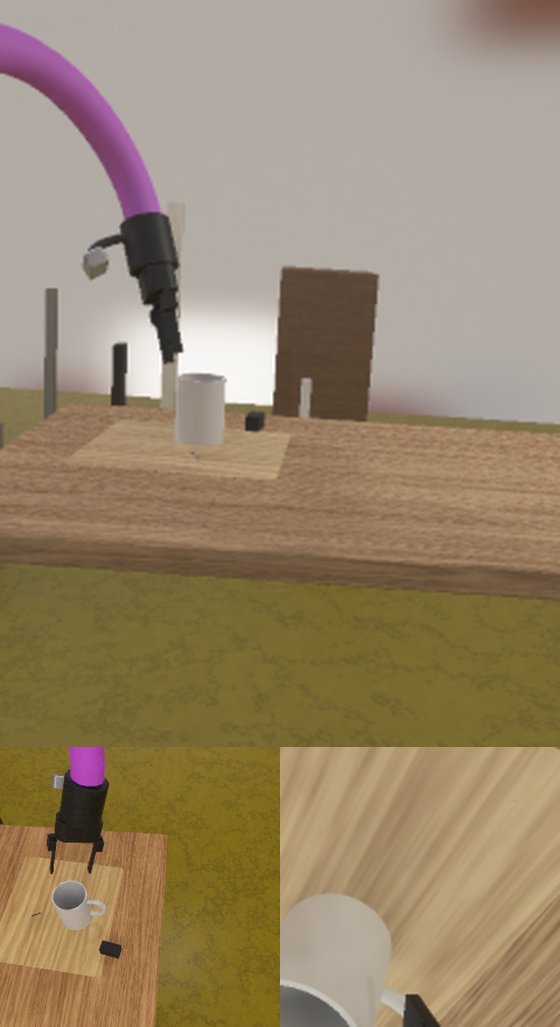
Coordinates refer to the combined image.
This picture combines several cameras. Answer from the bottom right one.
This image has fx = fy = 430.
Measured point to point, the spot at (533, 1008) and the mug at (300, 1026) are 13.3 centimeters apart.
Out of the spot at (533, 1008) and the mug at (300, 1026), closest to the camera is the mug at (300, 1026).
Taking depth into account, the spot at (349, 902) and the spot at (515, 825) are 8.8 centimeters apart.
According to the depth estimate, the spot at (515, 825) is 23.9 centimeters from the camera.
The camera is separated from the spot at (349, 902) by 24.9 centimeters.
